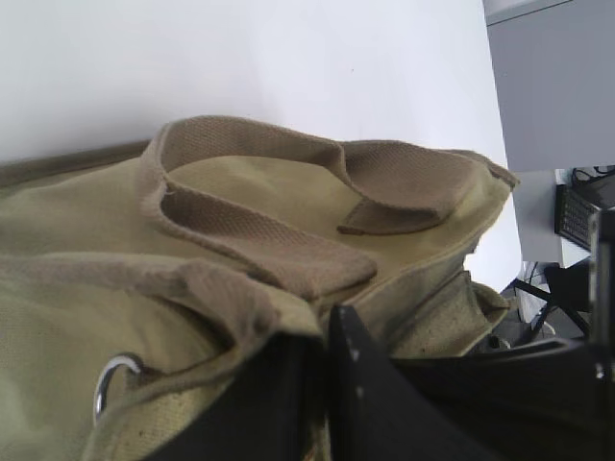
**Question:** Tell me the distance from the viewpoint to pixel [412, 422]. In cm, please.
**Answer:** 7.0 cm

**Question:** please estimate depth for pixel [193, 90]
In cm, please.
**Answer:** 27.5 cm

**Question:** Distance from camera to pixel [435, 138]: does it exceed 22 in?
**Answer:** Nope

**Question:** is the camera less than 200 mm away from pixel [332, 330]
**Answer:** Yep

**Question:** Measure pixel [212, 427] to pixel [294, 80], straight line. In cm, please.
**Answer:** 28.0 cm

